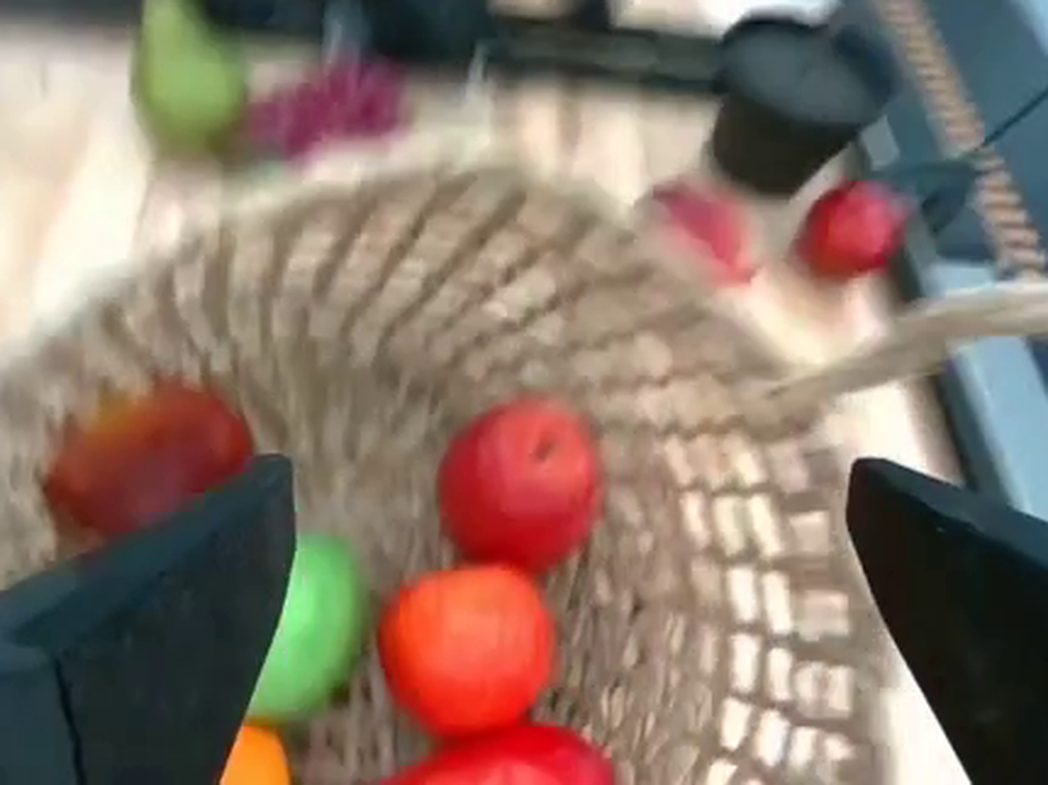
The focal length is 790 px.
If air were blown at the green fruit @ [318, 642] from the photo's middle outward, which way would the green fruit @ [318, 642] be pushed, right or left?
Left.

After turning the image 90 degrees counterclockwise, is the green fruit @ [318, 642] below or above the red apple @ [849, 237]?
Below.

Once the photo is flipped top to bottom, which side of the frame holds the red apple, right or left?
Right.

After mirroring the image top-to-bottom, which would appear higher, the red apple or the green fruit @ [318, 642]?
The green fruit.

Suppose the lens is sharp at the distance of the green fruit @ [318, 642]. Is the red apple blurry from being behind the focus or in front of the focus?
Behind the focus.

